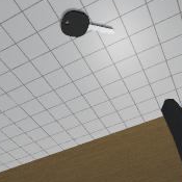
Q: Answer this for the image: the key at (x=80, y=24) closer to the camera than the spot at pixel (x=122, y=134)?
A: yes
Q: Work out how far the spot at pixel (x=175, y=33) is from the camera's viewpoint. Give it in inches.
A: 9.3 in.
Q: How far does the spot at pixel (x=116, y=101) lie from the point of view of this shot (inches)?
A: The camera is 11.6 in from the spot at pixel (x=116, y=101).
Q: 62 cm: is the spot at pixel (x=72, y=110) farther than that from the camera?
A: no
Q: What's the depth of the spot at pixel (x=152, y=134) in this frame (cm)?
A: Roughly 175.0 cm.
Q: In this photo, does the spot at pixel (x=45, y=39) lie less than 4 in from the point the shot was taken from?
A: no
